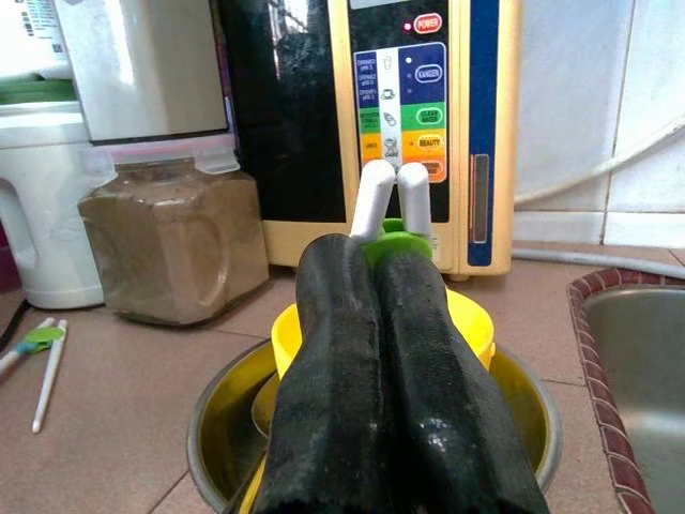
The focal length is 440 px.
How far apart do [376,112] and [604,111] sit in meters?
0.253

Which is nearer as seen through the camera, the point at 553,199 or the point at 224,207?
the point at 224,207

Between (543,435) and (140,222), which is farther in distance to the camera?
(140,222)

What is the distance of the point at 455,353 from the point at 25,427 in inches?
11.04

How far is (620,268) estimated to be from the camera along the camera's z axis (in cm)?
39.6

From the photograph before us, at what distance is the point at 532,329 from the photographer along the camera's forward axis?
1.010ft

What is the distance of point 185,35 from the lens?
32.7 cm

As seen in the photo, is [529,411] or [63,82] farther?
[63,82]

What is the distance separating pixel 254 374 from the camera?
0.754 feet

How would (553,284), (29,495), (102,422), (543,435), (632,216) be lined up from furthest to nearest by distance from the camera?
(632,216)
(553,284)
(102,422)
(29,495)
(543,435)

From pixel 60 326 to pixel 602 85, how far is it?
543 millimetres

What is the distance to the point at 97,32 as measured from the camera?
11.70 inches

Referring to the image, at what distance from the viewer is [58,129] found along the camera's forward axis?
1.124 ft

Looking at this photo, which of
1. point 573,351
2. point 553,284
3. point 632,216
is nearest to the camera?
point 573,351

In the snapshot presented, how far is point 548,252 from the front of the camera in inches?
16.54

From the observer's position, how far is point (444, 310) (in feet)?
0.248

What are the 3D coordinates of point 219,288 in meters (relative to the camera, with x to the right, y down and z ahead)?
(-0.099, 0.027, 0.339)

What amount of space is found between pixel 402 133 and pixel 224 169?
13.9 centimetres

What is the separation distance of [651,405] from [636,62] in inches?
12.67

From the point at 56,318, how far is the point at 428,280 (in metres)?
0.403

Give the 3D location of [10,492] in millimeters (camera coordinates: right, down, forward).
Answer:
(-158, 112, 201)

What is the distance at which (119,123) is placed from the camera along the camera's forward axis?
1.036ft

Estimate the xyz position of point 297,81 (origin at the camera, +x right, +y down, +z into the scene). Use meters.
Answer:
(-0.039, -0.138, 0.345)
